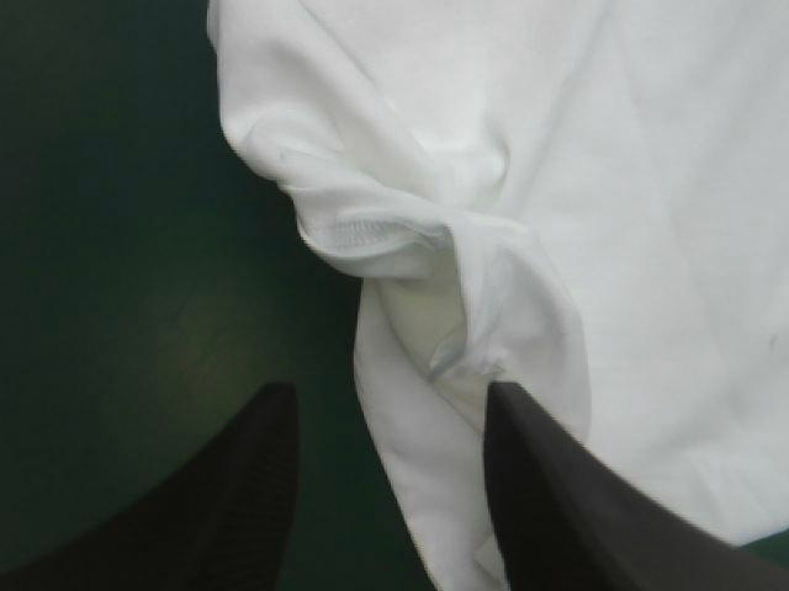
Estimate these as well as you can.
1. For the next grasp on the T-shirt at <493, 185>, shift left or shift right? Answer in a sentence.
The T-shirt at <493, 185> is positioned to the gripper's right.
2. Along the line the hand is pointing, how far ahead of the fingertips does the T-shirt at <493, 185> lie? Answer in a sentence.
Projected onto the approach axis, the distance from the fingertips to the T-shirt at <493, 185> comes to 9 cm.
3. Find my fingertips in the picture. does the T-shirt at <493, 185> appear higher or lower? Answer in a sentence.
In the picture, the T-shirt at <493, 185> appears higher than the fingertips.
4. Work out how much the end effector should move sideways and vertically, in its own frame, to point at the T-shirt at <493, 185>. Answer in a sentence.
Aligning the claw with the T-shirt at <493, 185> in the end effector's frame takes 3 cm right and 3 cm up.
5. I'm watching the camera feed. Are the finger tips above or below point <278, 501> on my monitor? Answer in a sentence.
The finger tips appear above point <278, 501> in the photo.
